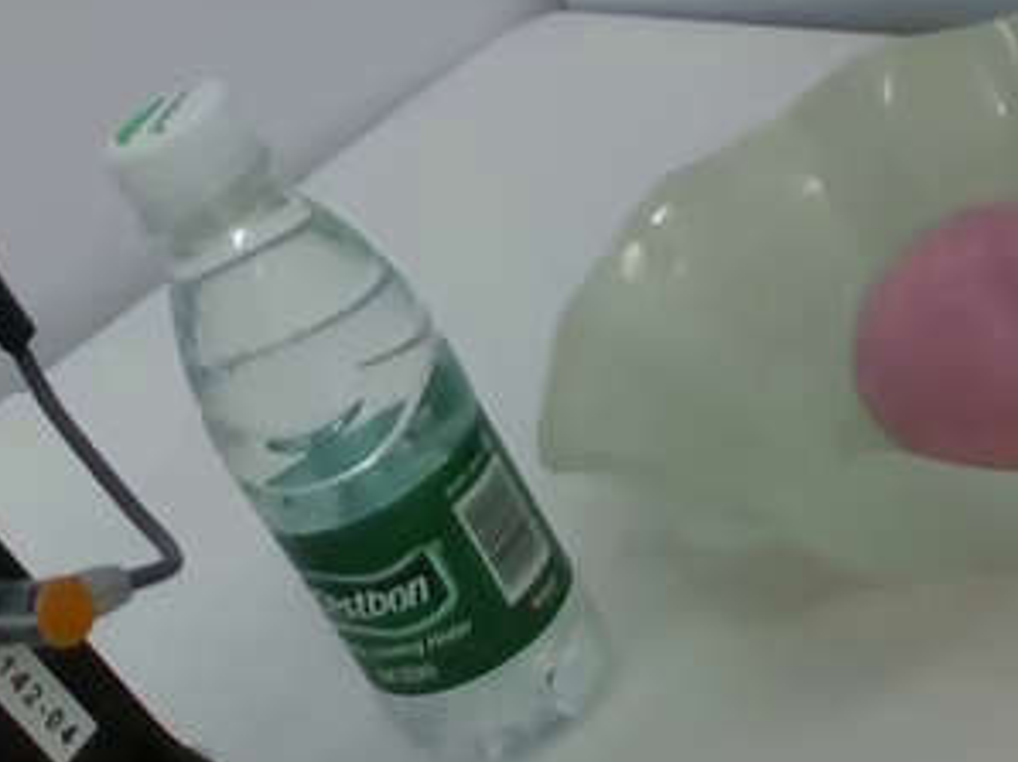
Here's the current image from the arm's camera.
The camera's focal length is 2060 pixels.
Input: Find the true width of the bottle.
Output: The bottle has a width of 57 mm.
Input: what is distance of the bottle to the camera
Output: The range from the camera to the bottle is 464 mm.
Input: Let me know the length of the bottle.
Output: The longest visible dimension of the bottle is 179 mm.
